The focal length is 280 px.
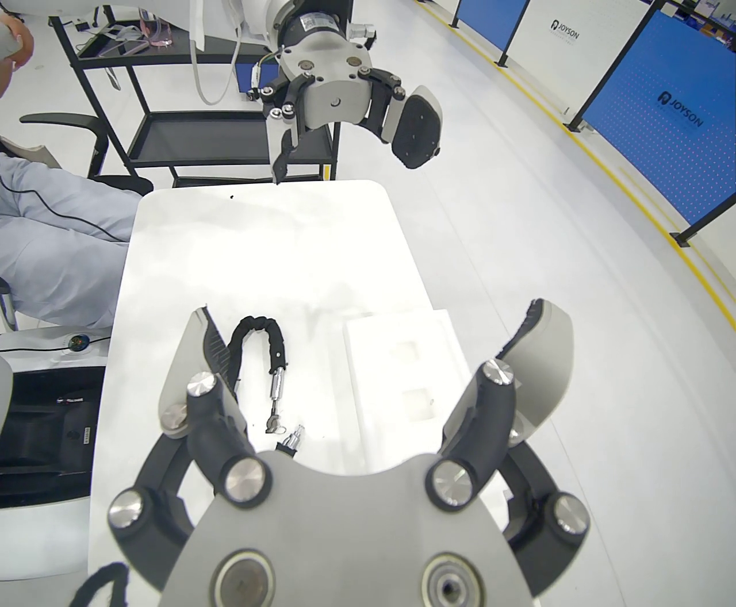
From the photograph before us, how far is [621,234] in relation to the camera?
1.78m

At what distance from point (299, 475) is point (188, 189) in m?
0.77

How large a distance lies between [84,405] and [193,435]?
0.94m

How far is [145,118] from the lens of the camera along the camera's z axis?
1.09 metres

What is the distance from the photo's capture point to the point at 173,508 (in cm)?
6.9

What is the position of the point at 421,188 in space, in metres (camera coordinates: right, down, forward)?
(0.395, -0.661, 1.721)

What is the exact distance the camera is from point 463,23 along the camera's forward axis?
3424 mm

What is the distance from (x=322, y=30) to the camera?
0.681ft

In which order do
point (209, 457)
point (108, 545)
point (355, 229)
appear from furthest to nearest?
point (355, 229) → point (108, 545) → point (209, 457)

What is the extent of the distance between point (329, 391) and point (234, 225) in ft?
1.39

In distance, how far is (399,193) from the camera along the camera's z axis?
1666 millimetres

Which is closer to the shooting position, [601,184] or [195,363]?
[195,363]

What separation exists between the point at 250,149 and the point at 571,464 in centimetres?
181.1

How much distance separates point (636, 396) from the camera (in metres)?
1.19

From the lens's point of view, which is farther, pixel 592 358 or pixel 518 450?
pixel 592 358

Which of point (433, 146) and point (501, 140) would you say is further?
point (501, 140)

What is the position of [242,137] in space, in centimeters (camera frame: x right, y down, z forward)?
(-49.2, -66.2, 113.8)

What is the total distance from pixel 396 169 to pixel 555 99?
2.25 metres

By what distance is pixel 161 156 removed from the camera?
1.00m

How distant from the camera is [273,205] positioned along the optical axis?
66.1 centimetres

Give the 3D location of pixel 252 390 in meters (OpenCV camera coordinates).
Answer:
(-0.177, 0.162, 0.452)

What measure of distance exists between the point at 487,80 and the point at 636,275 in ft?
8.14

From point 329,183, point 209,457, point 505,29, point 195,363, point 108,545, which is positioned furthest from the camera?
point 505,29
